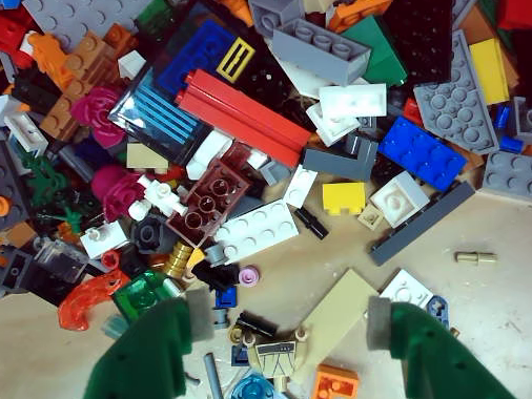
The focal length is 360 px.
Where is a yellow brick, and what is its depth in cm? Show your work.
Position in the image: (488, 62)
Endpoints: (483, 41), (497, 103)
Span in pixels = sqrt((497 - 483)^2 + (103 - 41)^2) = 64 px
Physical span: about 3.7 cm
Depth = focal length * physical span / span in pixels = 360 * 3.7 / 64 = 20.8 cm
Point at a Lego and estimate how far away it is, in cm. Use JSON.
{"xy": [452, 107], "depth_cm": 20.8}
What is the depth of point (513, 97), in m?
0.214
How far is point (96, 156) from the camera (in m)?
0.232
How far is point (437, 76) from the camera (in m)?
0.201
